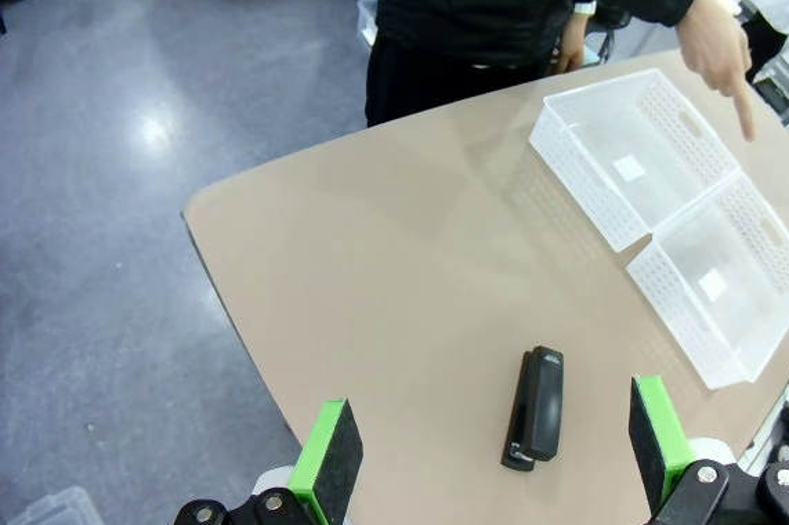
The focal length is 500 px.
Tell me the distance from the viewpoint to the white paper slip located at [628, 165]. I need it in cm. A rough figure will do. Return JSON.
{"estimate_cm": 70}
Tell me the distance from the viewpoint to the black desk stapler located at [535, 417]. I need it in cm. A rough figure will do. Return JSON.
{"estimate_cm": 43}
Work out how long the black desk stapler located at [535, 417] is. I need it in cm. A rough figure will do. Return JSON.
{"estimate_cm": 12}
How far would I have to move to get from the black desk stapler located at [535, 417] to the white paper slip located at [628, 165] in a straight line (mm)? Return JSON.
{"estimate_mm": 434}
